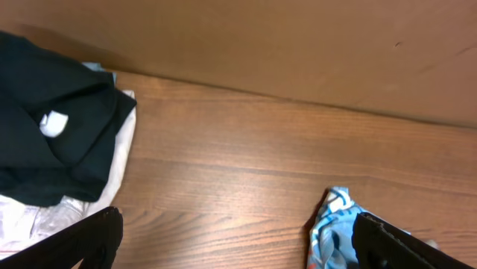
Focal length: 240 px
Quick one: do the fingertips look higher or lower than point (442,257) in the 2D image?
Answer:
Higher
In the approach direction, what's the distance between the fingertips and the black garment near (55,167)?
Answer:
About 172 millimetres
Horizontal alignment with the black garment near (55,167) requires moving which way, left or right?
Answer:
Left
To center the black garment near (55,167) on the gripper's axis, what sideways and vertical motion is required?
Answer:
Left: 222 millimetres, then down: 91 millimetres
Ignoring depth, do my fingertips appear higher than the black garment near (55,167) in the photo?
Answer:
No
